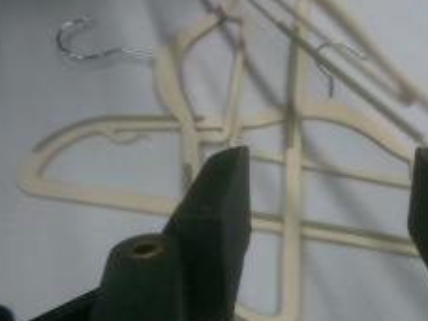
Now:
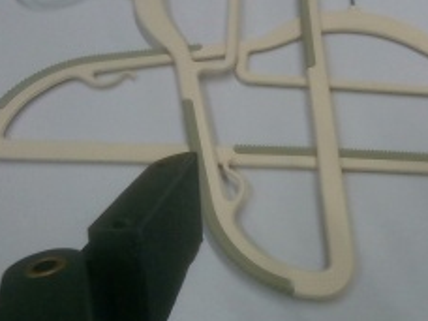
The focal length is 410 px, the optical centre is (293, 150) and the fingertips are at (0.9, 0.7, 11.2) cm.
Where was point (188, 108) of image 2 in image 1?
[187, 171]
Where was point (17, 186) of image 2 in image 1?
[45, 218]
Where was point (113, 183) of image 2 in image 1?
[121, 224]
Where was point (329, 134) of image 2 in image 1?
[295, 204]
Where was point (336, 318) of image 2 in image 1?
out of view
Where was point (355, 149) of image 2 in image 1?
[314, 220]
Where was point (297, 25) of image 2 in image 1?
[283, 108]
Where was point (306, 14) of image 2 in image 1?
[292, 98]
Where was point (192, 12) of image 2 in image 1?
[200, 86]
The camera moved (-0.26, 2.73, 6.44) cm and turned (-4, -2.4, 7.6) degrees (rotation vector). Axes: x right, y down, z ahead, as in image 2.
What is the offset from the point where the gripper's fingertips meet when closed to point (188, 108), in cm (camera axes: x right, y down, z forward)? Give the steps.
In image 1: (187, 171)
Lens distortion: small
Without the rotation = (187, 171) rotated by (4, 2.4, -7.6) degrees = (207, 155)
Disparity in y = 155 - 108 = 47 px
Pixels from centre = 155 - 150 = 5 px
Depth = (focal length · move down - pixels from centre · move ahead) / disparity = (410 · 2.73 - 5 · 6.44) / 47 = (1119.3 - 32.2) / 47 = 1087.1 / 47 = 23.1 cm
Right of the camera = (x - centre x) · depth / focal length = (188 - 293) · 23.1 / 410 = -5.9 cm
Down from the camera = (y - centre y) · depth / focal length = (108 - 150) · 23.1 / 410 = -2.4 cm
From the fingertips = (right, down, depth) - fingertips = (-5.9, -2.4, 23.1) - (0.9, 0.7, 11.2) = (-6.8, -3.1, 11.9) cm
Between the fingers? no
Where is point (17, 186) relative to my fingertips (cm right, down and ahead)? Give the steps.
In image 1: (45, 218)
Lens distortion: small
Without the rotation = (45, 218) rotated by (4, 2.4, -7.6) degrees = (79, 218)
Disparity in x = 79 - 17 = 62 px
Pixels from centre = 79 - 293 = -214 px
Depth = (focal length · move right - pixels from centre · move ahead) / disparity = (410 · (-0.26) - (-214) · 6.44) / 62 = (-106.6 - (-1378.16)) / 62 = 1271.56 / 62 = 20.5 cm
Right of the camera ≈ -14.0 cm
Down from the camera ≈ 1.9 cm
From the fingertips = (right, down, depth) - fingertips = (-14.0, 1.9, 20.5) - (0.9, 0.7, 11.2) = (-14.9, 1.2, 9.3) cm
Between the fingers? no
